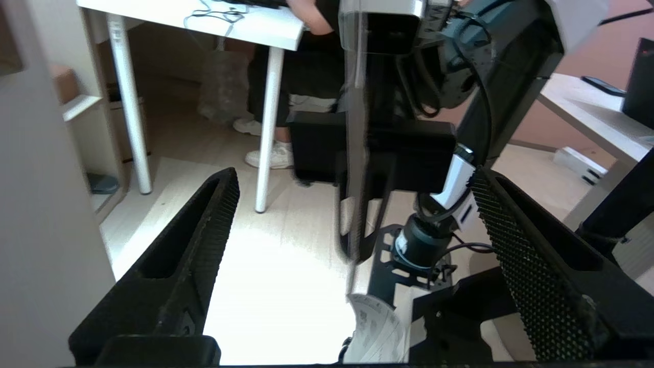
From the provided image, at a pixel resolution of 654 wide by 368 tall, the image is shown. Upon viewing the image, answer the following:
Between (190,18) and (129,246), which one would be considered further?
(129,246)

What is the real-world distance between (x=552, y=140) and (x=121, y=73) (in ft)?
9.23

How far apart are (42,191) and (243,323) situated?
0.85 metres

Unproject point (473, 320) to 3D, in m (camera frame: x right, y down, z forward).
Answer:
(0.111, 0.100, 0.253)

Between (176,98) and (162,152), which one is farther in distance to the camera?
(176,98)

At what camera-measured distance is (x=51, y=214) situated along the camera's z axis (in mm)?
336

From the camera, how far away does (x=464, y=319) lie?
0.830 feet

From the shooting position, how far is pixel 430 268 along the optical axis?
0.56 meters

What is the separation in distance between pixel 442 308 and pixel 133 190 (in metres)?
1.45

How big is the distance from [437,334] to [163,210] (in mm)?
1319

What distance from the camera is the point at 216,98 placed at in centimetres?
177.6

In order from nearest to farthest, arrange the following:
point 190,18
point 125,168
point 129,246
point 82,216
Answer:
point 82,216
point 190,18
point 129,246
point 125,168

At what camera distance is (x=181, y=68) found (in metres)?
2.16

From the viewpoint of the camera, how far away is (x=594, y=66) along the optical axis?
6.370 ft

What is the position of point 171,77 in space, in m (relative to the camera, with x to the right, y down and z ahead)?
(-1.039, -0.748, 2.202)

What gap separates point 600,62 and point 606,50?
65 mm

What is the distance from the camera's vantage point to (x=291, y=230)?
4.605ft

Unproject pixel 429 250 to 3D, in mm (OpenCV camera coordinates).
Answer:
(165, 99, 543)

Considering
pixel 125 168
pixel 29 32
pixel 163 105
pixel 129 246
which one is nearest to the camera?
pixel 29 32

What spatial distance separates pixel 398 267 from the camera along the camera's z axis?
1.877ft

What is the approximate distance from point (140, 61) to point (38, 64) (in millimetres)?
2281

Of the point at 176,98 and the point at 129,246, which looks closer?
the point at 129,246

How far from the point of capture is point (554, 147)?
258.0 centimetres
